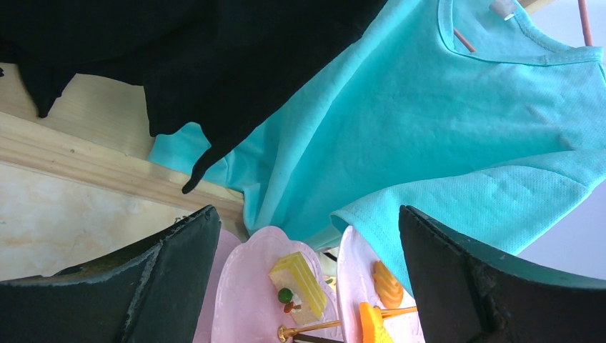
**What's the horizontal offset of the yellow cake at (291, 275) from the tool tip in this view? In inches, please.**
0.7 inches left

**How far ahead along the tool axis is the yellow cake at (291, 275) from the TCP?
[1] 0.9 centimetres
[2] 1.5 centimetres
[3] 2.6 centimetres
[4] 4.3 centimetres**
4

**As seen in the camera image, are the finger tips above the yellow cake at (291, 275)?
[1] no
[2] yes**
2

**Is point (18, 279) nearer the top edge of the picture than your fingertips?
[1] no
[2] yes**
1

